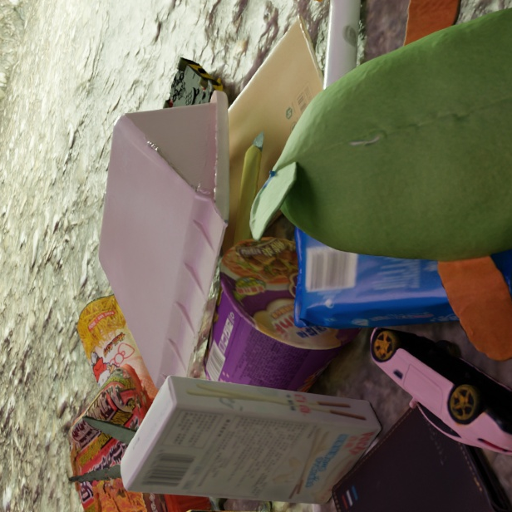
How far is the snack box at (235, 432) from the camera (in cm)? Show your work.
Opposite edges: (136, 430), (363, 455)
Real size ≈ 15.2 cm
Size in the image = √((363 - 136)² + (455 - 430)²) = 228 px
Focal length ≈ 760 px
Distance from the camera = focal length × real size / size in the image = 760 × 15.2 / 228 = 50.7 cm
